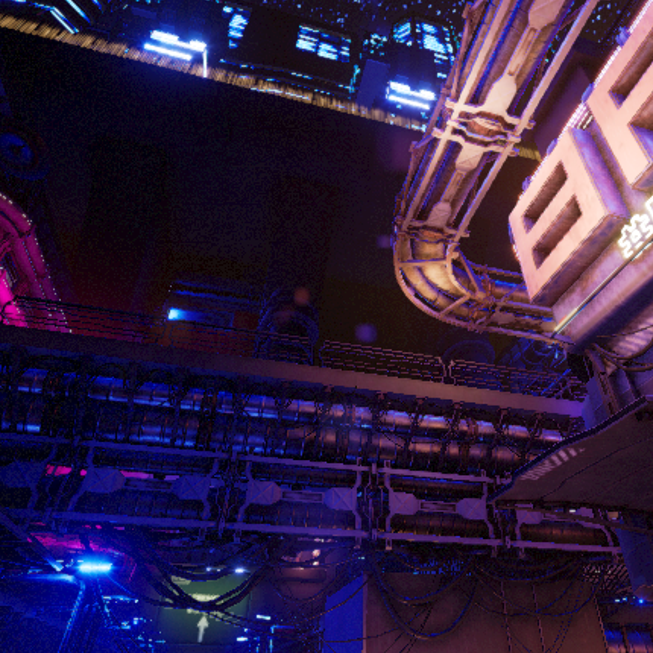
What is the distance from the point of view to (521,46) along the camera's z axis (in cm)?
1233

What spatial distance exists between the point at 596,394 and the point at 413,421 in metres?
7.70

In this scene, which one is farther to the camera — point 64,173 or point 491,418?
point 64,173

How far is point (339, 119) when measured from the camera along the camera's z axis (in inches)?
2846

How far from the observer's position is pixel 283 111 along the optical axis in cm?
7035

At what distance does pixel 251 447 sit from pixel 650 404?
14702mm

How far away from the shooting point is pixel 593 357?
11.5 meters

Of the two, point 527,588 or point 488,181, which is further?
point 527,588

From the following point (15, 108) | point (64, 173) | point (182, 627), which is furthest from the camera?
point (64, 173)

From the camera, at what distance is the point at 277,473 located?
1816 cm

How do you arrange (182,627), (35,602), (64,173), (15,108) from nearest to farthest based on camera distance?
1. (35,602)
2. (15,108)
3. (182,627)
4. (64,173)

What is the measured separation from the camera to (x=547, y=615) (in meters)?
17.5

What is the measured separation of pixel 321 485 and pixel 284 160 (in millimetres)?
58746

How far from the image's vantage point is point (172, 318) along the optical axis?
2840 inches

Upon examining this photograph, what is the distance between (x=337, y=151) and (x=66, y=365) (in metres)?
58.9

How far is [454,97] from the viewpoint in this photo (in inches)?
558

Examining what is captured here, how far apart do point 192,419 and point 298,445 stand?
3934 mm

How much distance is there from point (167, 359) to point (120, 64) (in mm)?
68087

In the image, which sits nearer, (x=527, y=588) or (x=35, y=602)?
(x=35, y=602)

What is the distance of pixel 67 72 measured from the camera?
6532 cm

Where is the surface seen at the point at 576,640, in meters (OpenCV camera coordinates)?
(10.06, 12.42, 19.73)

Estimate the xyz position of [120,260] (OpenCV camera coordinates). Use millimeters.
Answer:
(-27563, -9363, 68809)

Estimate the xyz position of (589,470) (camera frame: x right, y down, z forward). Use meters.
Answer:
(3.98, 2.13, 7.15)
